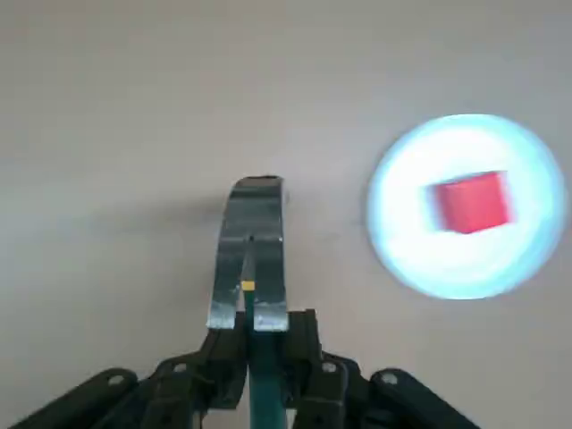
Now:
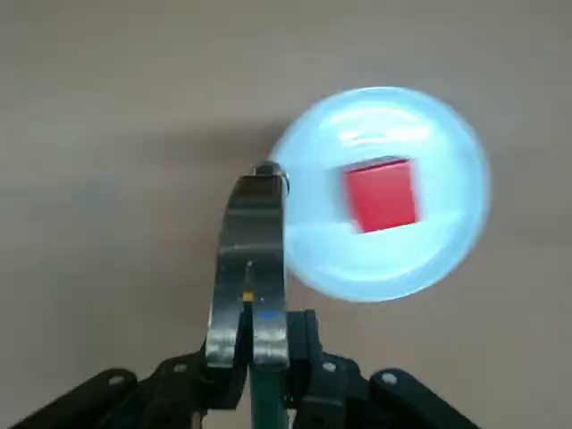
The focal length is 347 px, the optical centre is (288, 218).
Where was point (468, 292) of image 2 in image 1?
[552, 287]
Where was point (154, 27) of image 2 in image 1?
[273, 81]
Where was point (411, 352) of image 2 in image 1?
[508, 349]
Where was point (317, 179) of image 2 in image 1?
[415, 196]
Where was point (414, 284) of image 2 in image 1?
[507, 281]
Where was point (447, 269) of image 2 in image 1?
[534, 265]
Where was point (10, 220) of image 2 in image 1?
[135, 254]
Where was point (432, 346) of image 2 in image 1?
[526, 341]
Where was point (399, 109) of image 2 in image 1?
[479, 133]
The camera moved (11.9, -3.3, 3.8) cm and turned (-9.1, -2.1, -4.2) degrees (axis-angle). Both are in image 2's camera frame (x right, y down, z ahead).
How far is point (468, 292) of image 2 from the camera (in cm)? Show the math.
In image 1: (552, 287)
Lens distortion: small
Corrected for the turn = (552, 287) rotated by (9.1, 2.1, 4.2) degrees = (562, 252)
Parallax in x = 562 − 468 = 94 px
Pixels from centre = 562 − 288 = 274 px
Depth = (focal length × move right − pixels from centre × move ahead) / parallax = (347 × 11.9 − 274 × 3.8) / 94 = (4129.3 − 1041.2) / 94 = 3088.1 / 94 = 32.9 cm
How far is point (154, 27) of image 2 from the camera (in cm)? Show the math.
In image 1: (273, 81)
Lens distortion: small
Corrected for the turn = (273, 81) rotated by (9.1, 2.1, 4.2) degrees = (298, 12)
Parallax in x = 298 − 154 = 144 px
Pixels from centre = 298 − 288 = 10 px
Depth = (focal length × move right − pixels from centre × move ahead) / parallax = (347 × 11.9 − 10 × 3.8) / 144 = (4129.3 − 38) / 144 = 4091.3 / 144 = 28.4 cm
